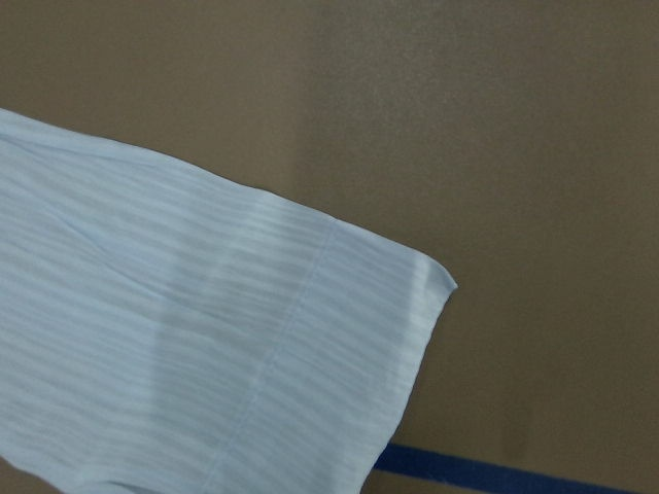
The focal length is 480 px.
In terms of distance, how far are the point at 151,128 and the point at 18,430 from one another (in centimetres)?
11.7

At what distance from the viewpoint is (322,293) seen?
0.168 m

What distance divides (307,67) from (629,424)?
169 mm

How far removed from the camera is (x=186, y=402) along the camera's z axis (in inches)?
6.53

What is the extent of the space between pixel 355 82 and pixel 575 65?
0.258 feet

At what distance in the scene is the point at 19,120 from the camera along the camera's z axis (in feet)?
0.571

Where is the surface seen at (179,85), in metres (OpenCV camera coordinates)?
(-0.055, -0.058, 0.174)

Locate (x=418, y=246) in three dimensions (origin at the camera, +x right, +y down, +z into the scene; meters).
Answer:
(0.031, 0.000, 0.169)

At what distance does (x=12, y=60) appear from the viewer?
176 millimetres

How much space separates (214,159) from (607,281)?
0.477 feet

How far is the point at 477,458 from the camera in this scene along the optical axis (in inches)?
6.42

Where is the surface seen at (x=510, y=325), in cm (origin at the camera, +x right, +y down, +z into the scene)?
(6.3, 2.8, 16.6)

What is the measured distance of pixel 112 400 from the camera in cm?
16.6

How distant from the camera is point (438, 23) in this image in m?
0.172

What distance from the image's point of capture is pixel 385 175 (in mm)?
170

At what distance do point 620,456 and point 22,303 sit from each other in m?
0.216

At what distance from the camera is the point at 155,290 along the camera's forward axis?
0.556ft

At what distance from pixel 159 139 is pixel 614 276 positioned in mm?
169
